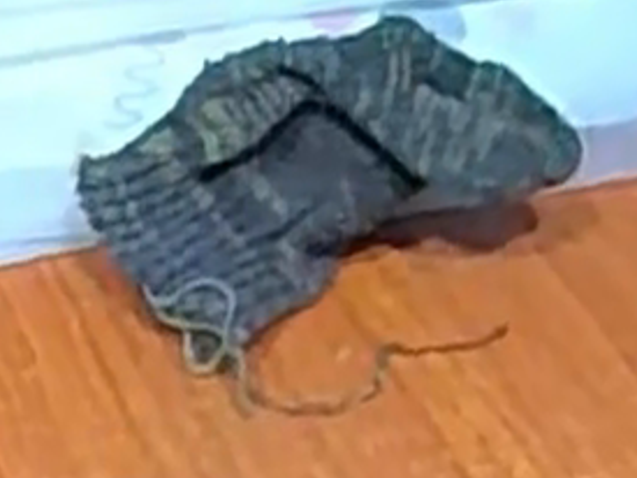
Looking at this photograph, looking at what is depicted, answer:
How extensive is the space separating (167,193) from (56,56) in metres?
0.113

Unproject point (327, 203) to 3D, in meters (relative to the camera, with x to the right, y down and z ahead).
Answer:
(0.003, -0.011, 0.532)

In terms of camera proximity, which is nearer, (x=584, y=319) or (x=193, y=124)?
(x=193, y=124)

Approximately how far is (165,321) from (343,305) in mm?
60

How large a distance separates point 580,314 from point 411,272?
0.058 meters

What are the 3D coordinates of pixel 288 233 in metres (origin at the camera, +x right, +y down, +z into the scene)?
(-0.009, -0.002, 0.533)

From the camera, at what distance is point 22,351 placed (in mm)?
511

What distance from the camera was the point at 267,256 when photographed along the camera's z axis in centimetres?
53.1

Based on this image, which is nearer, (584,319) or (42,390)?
(42,390)

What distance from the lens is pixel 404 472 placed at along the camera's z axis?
19.26 inches

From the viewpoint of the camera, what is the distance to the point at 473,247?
0.579 metres

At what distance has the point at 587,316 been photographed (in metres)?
0.569

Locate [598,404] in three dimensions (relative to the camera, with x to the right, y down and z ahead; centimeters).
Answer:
(8.5, 5.1, 52.6)

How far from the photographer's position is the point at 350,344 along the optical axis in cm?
52.7

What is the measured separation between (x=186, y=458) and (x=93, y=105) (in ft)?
0.490

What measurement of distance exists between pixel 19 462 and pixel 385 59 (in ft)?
0.552

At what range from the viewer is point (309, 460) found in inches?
19.40

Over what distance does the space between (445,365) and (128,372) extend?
9.8cm

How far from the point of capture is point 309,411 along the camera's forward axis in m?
0.505

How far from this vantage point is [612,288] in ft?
1.906
